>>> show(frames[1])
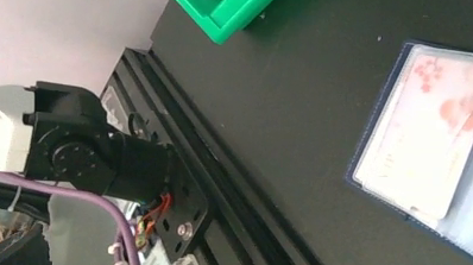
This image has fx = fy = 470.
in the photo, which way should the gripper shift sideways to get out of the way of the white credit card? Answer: Left.
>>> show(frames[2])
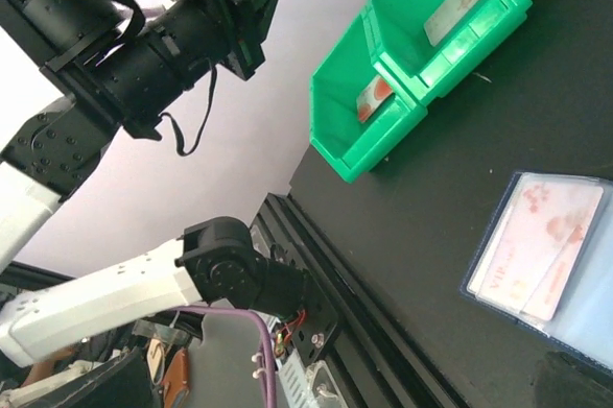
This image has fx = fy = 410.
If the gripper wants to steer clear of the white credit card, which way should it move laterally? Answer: Left.
